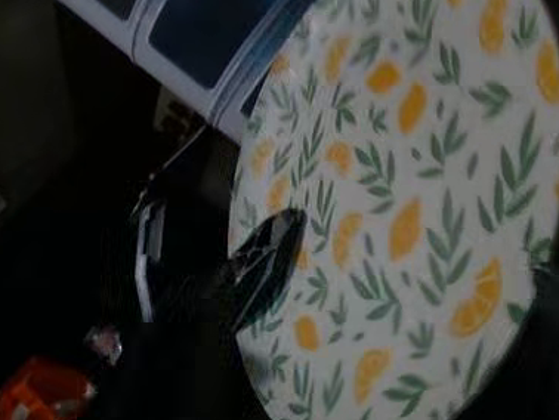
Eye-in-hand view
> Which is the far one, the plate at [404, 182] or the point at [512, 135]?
the plate at [404, 182]
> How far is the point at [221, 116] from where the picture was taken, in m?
~0.584m
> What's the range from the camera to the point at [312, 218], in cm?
~25.6cm
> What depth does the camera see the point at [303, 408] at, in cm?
~22.5cm
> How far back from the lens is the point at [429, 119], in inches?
~8.1in
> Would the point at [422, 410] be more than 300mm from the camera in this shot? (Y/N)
N
